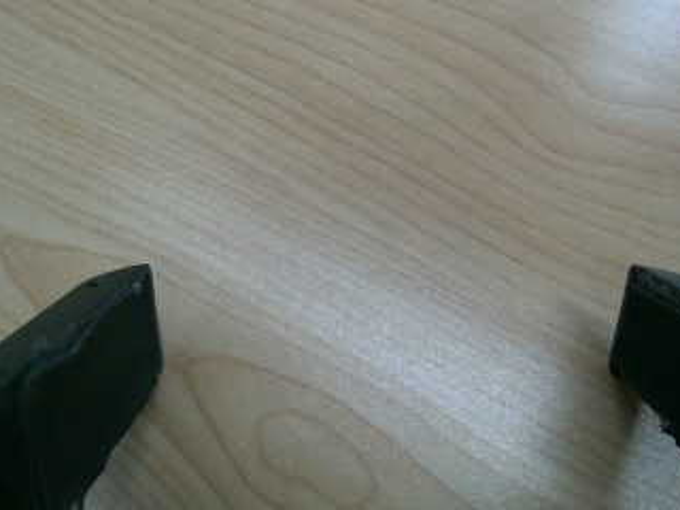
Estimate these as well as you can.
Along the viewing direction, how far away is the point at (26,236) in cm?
11.2 cm
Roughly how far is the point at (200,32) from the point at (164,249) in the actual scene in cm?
7.5 cm
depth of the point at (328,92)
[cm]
13.1 cm
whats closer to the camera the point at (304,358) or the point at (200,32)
The point at (304,358)
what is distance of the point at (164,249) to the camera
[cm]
11.0 cm
